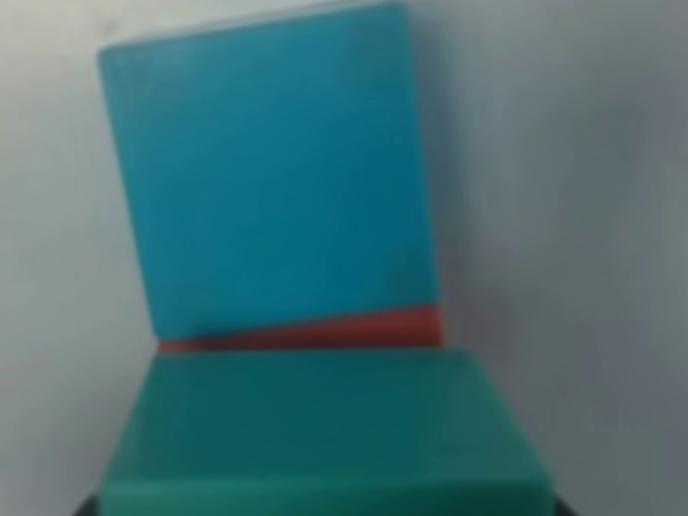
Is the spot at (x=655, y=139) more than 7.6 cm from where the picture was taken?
yes

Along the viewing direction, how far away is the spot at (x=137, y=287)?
around 17.7 cm

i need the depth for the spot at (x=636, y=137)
around 18.1 cm

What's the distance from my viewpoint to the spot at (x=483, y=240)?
around 18.2 cm

